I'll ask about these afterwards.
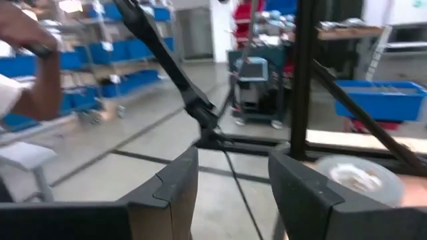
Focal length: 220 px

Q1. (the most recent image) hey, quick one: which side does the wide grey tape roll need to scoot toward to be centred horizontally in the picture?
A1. Left.

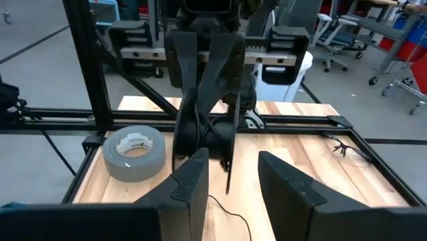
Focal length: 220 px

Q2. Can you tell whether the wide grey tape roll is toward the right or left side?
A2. Left.

